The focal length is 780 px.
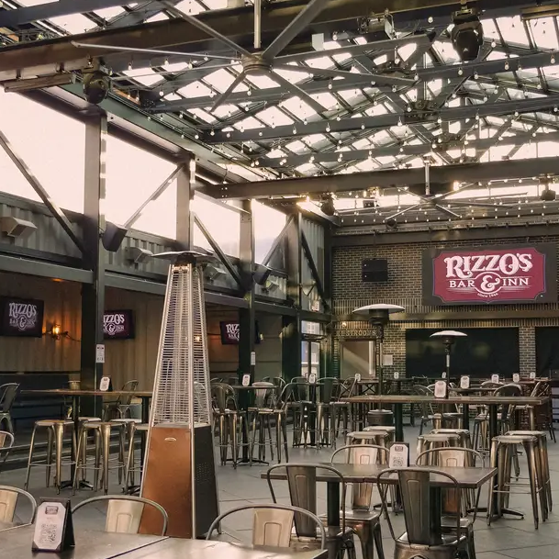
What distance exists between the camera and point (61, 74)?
25.4 feet

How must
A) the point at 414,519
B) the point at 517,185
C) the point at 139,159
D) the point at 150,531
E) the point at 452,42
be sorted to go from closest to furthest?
the point at 414,519, the point at 150,531, the point at 452,42, the point at 139,159, the point at 517,185

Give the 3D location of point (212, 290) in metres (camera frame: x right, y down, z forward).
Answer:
(-1.19, 0.20, 13.84)

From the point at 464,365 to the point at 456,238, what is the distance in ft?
9.56

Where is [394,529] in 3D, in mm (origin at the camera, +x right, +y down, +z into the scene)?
(903, 1966, 6083)

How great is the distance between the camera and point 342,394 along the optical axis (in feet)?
44.7

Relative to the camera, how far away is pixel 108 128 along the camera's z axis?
11249 mm

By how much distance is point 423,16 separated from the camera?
6.50m

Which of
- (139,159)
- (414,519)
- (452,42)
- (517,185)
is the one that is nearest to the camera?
(414,519)

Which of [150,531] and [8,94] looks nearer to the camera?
[150,531]

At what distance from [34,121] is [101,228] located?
1.58 m

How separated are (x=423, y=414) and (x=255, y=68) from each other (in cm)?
888

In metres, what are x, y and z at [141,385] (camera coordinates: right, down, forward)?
(-2.71, 2.08, 15.31)

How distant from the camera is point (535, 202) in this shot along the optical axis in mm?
16436

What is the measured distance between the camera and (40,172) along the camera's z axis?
1003 centimetres

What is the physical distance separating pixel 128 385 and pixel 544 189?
7758 millimetres

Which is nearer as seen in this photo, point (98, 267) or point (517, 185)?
point (98, 267)

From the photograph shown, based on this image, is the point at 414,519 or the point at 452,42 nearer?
the point at 414,519

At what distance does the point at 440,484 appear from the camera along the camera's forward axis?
13.1ft

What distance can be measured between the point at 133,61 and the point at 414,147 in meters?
5.77

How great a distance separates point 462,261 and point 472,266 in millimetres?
262

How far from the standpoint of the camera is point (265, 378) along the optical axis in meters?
14.5

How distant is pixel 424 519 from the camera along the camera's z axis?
3.96 m
